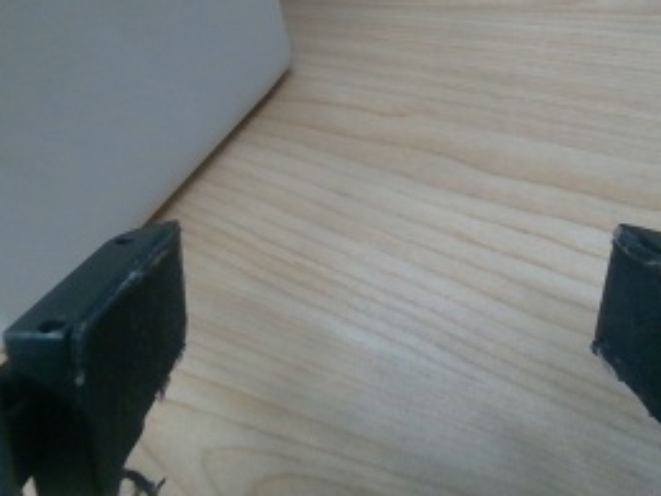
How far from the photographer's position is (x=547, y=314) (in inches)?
5.40

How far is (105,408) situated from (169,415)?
74 millimetres

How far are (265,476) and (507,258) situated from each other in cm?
8.3

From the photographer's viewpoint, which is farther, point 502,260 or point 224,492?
point 502,260

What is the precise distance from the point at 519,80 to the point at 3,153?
6.53 inches

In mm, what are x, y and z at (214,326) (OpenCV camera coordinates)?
(-32, 22, 155)

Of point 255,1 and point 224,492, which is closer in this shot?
point 224,492

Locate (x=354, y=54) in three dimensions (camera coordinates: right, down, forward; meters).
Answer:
(0.010, -0.082, 0.231)

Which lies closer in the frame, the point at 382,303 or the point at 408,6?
the point at 382,303

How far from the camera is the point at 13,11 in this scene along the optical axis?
12.1 centimetres

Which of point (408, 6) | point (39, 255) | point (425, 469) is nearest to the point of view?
point (425, 469)

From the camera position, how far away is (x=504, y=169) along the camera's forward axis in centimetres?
17.1

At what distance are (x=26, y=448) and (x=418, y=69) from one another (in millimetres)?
190

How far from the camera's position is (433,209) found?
0.166m

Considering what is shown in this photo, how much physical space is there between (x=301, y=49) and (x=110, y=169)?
11.8cm

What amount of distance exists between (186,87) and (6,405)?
13.3cm

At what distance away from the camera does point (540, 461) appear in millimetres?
116

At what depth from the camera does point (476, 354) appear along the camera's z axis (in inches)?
5.28

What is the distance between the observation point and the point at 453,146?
0.183m

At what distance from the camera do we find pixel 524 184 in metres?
0.166

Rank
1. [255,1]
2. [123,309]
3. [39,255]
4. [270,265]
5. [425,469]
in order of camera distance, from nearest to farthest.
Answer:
[123,309] → [425,469] → [39,255] → [270,265] → [255,1]

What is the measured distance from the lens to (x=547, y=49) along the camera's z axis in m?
0.207

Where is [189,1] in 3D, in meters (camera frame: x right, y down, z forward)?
(-0.044, -0.076, 0.169)
